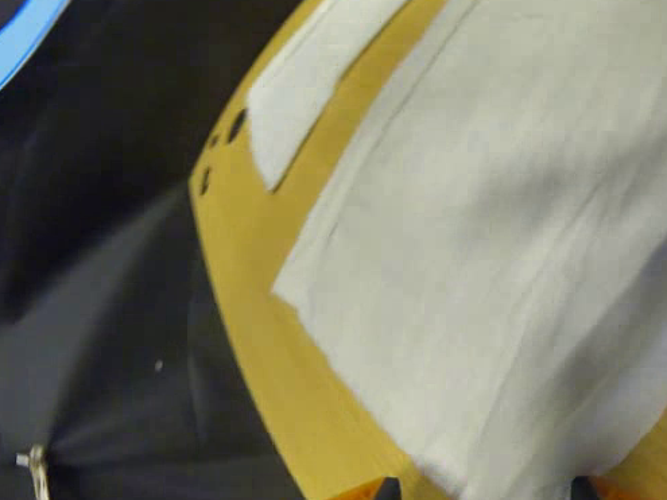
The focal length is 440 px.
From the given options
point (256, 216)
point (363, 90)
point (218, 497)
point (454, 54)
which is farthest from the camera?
point (218, 497)

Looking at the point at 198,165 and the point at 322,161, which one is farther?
the point at 198,165

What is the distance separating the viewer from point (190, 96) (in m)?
0.607

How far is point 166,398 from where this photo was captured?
62.9 cm

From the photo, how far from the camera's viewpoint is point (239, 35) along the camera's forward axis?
0.580 metres

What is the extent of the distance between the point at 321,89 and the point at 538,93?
0.271m

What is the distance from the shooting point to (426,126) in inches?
9.54

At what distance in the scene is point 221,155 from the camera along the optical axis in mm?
600

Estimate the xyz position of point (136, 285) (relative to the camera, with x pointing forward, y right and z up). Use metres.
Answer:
(0.645, -0.323, -0.049)

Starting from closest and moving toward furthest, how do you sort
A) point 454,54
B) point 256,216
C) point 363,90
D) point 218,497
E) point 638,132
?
point 638,132 → point 454,54 → point 363,90 → point 256,216 → point 218,497

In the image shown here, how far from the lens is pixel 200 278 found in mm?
698

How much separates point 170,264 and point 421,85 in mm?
542

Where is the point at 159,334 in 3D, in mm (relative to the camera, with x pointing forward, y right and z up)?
(653, -291, -138)

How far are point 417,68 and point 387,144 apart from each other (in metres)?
0.069

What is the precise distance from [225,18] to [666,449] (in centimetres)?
70.6

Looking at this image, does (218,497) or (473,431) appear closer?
(473,431)

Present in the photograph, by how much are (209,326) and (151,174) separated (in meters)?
0.292

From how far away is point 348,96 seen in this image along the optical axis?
1.143ft

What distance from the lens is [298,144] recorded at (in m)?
0.403

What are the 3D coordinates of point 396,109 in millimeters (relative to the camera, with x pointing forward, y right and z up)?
(273, 36, 106)

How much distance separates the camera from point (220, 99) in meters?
0.641

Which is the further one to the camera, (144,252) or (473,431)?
(144,252)

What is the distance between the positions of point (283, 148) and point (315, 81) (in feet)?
0.282
